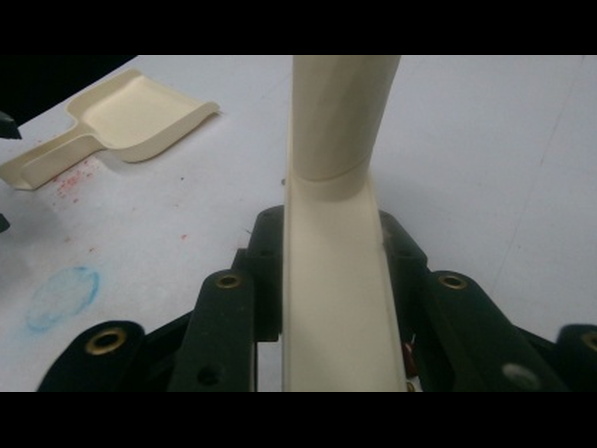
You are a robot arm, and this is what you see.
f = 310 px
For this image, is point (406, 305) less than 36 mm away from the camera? No.
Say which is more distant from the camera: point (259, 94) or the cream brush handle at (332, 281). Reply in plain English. It's point (259, 94).
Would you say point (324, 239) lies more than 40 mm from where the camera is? Yes.
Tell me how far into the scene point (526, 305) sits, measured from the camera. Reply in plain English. The camera is 146 mm from point (526, 305).
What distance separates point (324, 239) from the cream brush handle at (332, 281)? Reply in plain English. About 13 mm apart.
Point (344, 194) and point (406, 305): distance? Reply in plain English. The distance is about 37 mm.
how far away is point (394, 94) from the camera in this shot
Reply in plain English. Roughly 274 mm.
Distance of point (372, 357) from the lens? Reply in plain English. Estimated at 67 mm.
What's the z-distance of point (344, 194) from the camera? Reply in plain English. About 97 mm from the camera.
